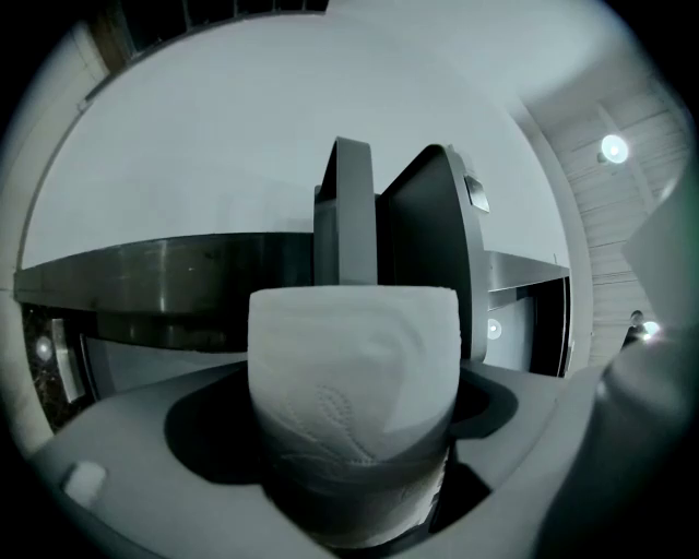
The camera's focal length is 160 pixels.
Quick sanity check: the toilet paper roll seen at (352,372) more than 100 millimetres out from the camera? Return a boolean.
False
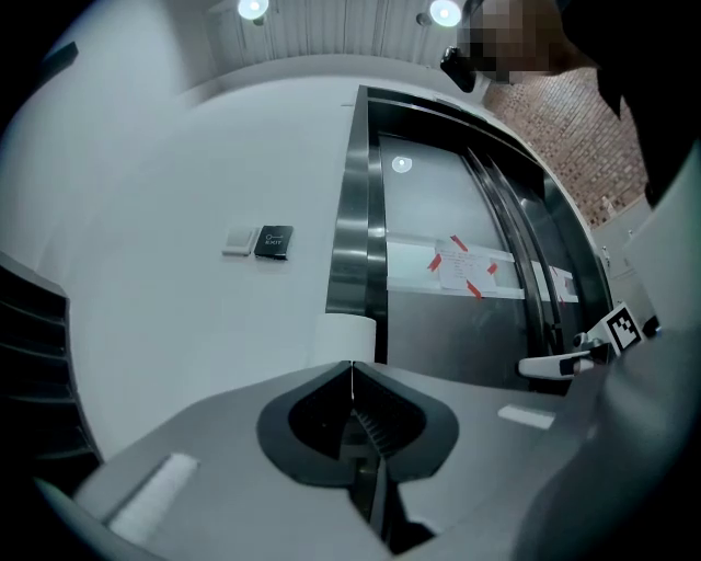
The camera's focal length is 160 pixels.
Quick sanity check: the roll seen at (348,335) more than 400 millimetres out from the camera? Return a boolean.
False
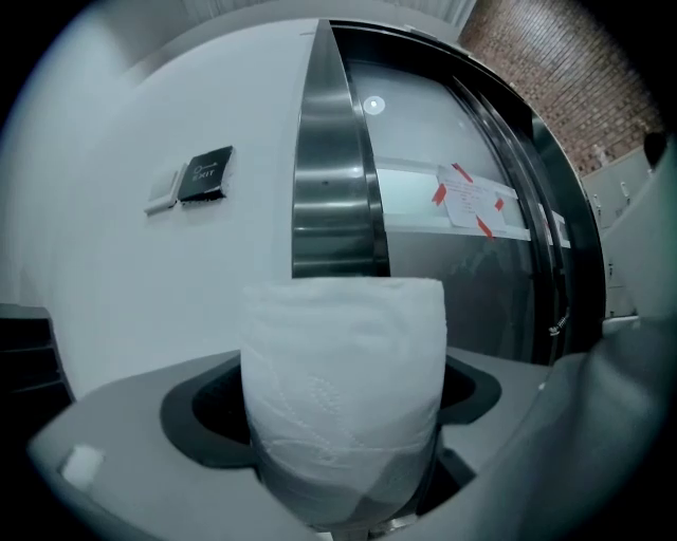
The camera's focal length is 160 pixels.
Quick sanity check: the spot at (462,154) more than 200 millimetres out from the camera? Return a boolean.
True
